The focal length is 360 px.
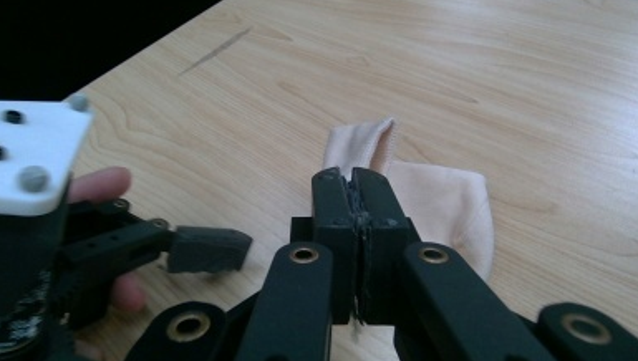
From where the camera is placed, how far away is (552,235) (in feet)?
0.625

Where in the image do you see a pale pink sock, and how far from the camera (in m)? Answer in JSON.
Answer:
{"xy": [451, 202], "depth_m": 0.200}

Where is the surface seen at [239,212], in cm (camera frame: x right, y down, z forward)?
(-5.0, 2.0, 22.5)

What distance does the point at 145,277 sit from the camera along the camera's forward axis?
20.7 cm

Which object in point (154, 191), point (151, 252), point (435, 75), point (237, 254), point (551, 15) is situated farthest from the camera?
point (551, 15)

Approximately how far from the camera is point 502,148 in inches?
9.04

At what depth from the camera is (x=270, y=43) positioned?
334 mm

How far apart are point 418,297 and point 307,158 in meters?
0.187

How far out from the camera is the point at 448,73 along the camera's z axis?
0.279 m

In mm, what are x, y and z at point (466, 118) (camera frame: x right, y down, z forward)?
(102, -43, 248)

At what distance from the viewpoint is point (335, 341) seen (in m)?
0.173

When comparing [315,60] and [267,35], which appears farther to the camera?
[267,35]

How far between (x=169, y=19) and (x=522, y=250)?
43.4cm

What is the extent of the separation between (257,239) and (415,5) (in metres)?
0.273

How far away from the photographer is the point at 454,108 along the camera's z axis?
255 millimetres

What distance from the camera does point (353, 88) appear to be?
0.282 metres

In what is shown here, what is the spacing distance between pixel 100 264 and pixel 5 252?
53mm

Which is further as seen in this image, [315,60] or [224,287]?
[315,60]
